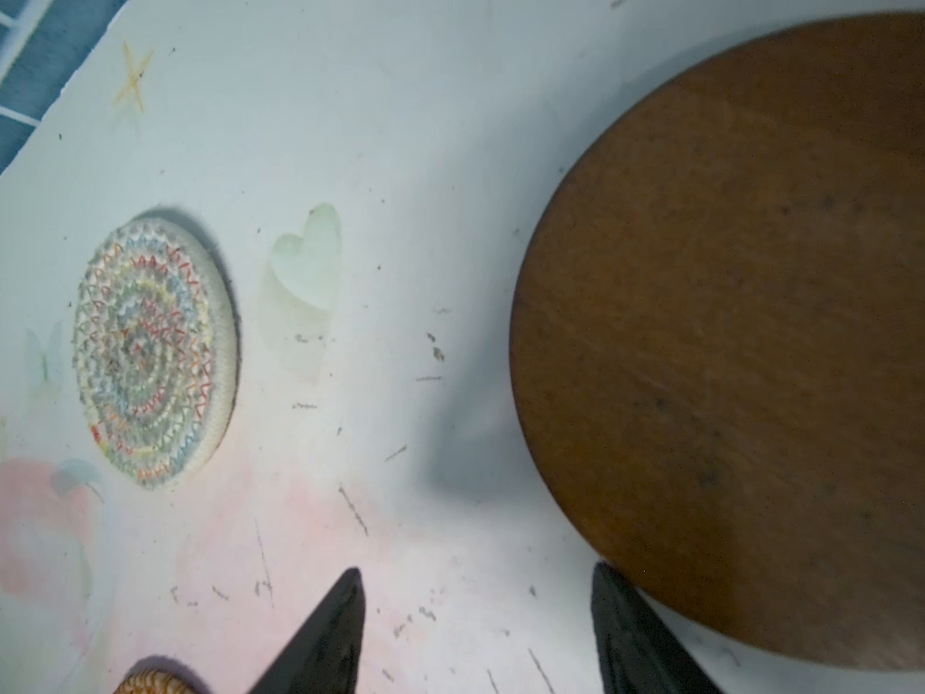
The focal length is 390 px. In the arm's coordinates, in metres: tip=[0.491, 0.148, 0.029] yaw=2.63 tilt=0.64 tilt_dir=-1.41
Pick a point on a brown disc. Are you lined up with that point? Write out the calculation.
Brown disc: at (767, 314)
Spot straight below the gripper: (492, 558)
Gap right in the picture ≈ 0.060 m
Gap up in the picture ≈ 0.059 m
Picture right, in the arm's axes = (cos(yaw), sin(yaw)) = (cos(2.63), sin(2.63)) = (-0.872, 0.490)
Picture up, in the arm's axes = (-sin(yaw), cos(yaw)) = (-0.490, -0.872)
Move = gap right × picture right + gap up × picture up = 0.060 × (-0.872, 0.490) + 0.059 × (-0.490, -0.872) = (-0.081, -0.022) m
Goal = tip + move = (0.491, 0.148) + (-0.081, -0.022) = (0.410, 0.126) m
Length of the move = √((-0.081)² + (-0.022)²) = 0.084 m
Lined up (within 0.02 m)? 0.084 ≥ 0.02, so no
